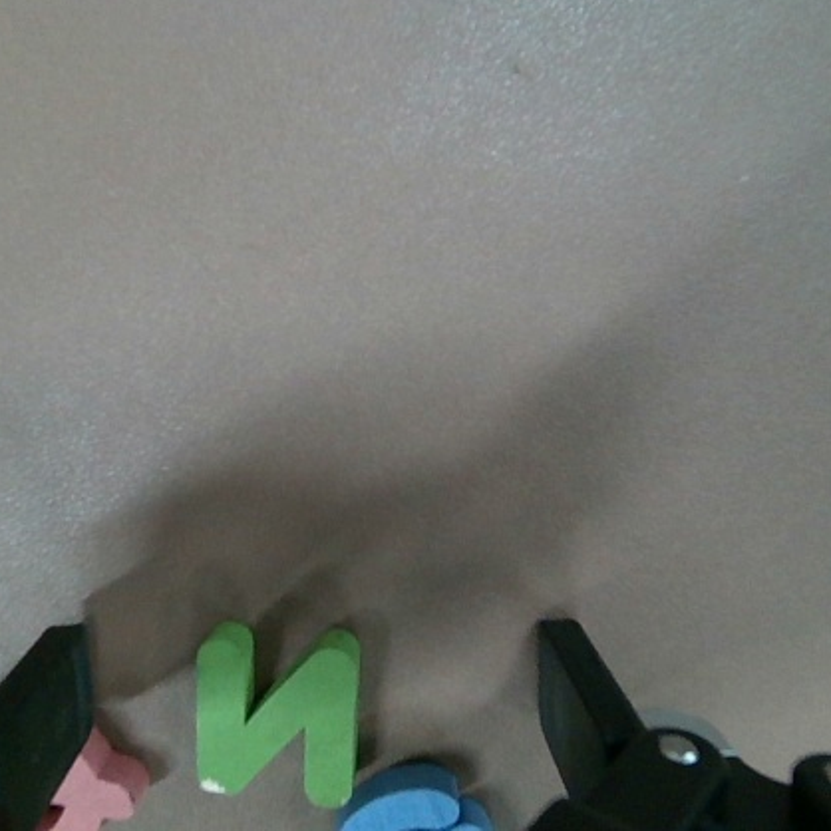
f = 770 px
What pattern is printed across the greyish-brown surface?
None; the surface is plain.
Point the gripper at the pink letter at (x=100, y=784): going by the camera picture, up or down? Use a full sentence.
To be aimed dead at the pink letter at (x=100, y=784), I should move in my camera view down.
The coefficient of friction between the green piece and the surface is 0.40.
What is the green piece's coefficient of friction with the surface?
Its coefficient of friction with the surface is 0.40.
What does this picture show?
A few colourful letter-like pieces lie on a plain greyish-brown surface, with the black fingers of a gripper at the lower edges.
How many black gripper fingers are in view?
Two.
